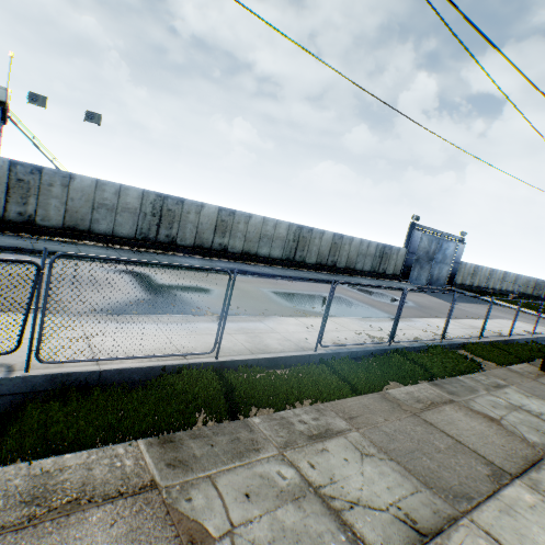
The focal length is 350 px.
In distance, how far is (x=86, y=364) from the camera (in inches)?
262

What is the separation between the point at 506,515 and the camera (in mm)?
5573

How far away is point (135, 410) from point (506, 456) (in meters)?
7.15

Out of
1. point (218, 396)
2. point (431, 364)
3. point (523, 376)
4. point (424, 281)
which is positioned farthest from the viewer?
point (424, 281)

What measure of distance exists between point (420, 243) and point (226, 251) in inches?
915

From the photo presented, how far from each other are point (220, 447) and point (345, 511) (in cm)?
190

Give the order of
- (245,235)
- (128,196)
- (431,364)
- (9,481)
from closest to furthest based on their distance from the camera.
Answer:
1. (9,481)
2. (431,364)
3. (128,196)
4. (245,235)

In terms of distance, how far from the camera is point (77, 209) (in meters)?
17.4

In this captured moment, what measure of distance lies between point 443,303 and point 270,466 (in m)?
28.1

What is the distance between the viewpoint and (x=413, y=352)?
44.3 ft

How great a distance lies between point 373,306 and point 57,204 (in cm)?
1780

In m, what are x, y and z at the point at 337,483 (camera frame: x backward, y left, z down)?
(-5.30, -0.93, 3.06)

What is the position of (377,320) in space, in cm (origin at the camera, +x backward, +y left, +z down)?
(-1646, -479, 218)

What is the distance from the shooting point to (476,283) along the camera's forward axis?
48500 mm

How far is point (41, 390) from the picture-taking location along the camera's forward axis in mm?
6060

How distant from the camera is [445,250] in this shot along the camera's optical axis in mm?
40712

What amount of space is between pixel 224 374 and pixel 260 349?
1.63m

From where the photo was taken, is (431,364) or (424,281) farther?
(424,281)

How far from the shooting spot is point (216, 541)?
3.92 m

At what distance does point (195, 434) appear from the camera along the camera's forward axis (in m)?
5.52

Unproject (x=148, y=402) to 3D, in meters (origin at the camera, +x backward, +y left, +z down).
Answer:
(-6.15, 2.18, 2.28)

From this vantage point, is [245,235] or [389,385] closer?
[389,385]
